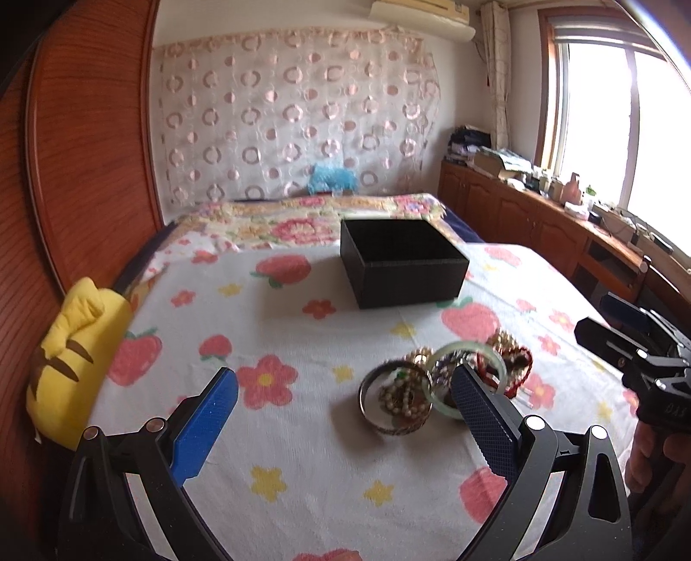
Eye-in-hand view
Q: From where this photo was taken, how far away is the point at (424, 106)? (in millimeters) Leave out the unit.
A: 1714
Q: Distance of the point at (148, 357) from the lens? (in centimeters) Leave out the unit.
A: 21.4
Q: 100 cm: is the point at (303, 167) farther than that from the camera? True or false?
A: true
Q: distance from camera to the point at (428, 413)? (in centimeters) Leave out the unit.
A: 18.7
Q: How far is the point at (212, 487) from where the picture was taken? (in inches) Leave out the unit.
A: 5.1
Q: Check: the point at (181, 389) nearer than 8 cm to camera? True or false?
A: false
